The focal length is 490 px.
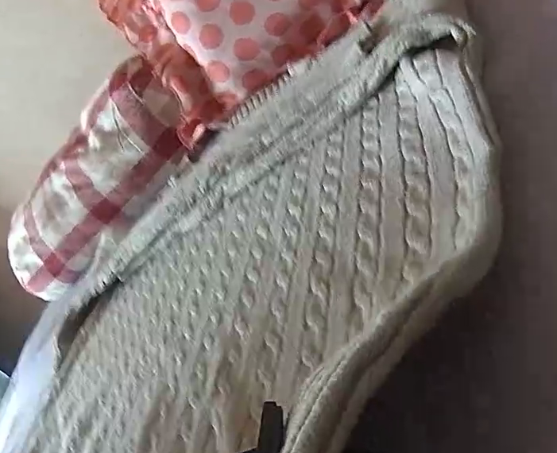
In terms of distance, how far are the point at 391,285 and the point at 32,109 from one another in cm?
74.5

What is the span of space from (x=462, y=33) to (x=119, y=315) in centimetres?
34.7

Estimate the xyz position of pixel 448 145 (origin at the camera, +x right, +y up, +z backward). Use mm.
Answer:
(73, 37, -203)

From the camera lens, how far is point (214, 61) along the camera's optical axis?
513 millimetres

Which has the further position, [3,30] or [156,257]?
[3,30]

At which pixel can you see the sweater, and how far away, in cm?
(266, 293), 24.1 cm

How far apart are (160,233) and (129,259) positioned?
0.156 ft

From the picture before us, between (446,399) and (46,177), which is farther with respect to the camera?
(46,177)

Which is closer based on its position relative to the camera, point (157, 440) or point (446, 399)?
point (446, 399)

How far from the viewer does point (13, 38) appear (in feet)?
2.10

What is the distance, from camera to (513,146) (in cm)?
18.1

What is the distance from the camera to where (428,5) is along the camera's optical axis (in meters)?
0.29

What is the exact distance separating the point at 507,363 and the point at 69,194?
0.61 m

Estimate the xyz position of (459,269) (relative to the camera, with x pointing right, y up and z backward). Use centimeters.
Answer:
(4.8, -1.0, -12.2)

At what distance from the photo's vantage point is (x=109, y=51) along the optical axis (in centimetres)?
65.3

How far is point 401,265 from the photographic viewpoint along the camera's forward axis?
17.6 centimetres

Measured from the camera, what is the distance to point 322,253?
0.23 meters

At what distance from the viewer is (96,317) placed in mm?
469
